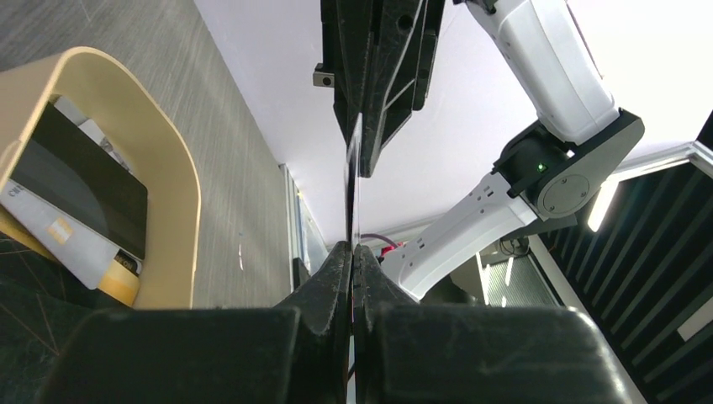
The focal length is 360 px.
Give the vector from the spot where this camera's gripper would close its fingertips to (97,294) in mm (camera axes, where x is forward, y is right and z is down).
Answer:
(11, -113, 22)

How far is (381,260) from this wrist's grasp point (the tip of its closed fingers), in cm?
38.0

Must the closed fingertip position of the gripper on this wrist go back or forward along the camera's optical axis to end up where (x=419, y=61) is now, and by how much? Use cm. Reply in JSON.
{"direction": "forward", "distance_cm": 6.9}

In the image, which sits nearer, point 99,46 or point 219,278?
point 99,46

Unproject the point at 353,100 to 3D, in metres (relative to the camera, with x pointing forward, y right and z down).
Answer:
(0.188, -0.001, -0.053)

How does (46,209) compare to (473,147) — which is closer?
(46,209)

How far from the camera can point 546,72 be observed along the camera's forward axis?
1.046 feet

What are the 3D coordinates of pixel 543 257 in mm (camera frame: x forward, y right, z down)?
(4004, 2074, 584)

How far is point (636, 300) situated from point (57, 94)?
12.609 ft

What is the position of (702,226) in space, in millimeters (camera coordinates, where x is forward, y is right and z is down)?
(2430, 2339, 152)

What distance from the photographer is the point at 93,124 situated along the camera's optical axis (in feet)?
0.64

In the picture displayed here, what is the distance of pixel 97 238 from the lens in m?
0.17

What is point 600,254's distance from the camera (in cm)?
332.9

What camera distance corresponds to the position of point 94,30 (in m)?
0.24

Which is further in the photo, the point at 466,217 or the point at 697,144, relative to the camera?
the point at 697,144

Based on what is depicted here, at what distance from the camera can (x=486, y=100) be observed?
66.4 cm

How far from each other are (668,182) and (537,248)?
1.61m

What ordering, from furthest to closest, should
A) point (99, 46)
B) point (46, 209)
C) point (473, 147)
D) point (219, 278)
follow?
1. point (473, 147)
2. point (219, 278)
3. point (99, 46)
4. point (46, 209)

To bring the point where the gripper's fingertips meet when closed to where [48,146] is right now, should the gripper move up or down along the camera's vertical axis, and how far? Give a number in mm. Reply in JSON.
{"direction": "up", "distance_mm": 43}

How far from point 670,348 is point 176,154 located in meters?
3.81

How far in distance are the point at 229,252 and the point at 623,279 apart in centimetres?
369.5

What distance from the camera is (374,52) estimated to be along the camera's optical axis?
0.19 meters

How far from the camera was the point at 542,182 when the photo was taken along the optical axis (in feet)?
1.24

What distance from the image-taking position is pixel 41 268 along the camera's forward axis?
137mm

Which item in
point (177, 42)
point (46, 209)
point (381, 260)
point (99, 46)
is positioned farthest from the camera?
point (381, 260)

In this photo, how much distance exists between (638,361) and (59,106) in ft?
13.60

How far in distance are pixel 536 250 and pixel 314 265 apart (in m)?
4.02
